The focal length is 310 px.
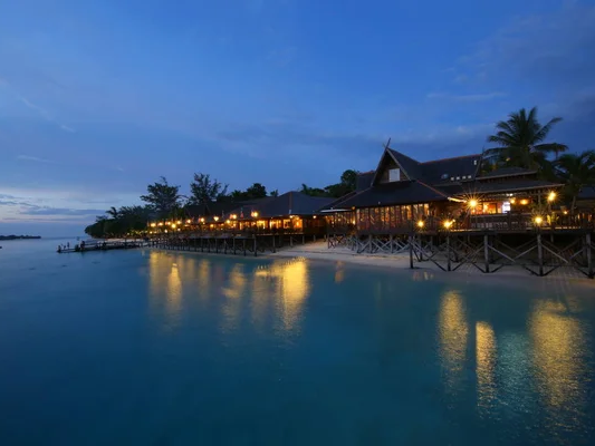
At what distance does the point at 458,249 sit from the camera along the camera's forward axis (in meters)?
22.1

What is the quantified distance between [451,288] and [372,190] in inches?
535

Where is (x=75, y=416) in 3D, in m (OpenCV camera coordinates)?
(-4.11, 3.58, 5.66)

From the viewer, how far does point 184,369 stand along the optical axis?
738cm

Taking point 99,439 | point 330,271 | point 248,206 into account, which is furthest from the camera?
point 248,206

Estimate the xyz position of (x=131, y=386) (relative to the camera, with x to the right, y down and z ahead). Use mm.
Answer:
(-3618, 3555, 6694)

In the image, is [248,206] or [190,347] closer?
[190,347]

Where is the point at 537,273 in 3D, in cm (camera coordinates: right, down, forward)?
(1176, 251, 1578)

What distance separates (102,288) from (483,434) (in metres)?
20.0

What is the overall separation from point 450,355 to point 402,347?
112 cm

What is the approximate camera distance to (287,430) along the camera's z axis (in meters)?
5.18

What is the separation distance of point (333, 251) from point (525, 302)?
16912 mm

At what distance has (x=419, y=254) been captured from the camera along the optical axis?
22104mm

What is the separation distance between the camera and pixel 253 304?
12.8 meters

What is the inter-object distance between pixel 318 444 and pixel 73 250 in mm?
57729

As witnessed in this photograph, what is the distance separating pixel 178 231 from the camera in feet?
156

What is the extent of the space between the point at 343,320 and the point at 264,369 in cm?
402

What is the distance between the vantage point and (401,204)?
23237 mm

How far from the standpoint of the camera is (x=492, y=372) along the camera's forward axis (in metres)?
6.74

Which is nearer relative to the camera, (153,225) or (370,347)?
(370,347)

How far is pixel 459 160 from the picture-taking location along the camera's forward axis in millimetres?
25171

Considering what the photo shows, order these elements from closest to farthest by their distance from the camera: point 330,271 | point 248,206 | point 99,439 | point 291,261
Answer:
point 99,439 < point 330,271 < point 291,261 < point 248,206
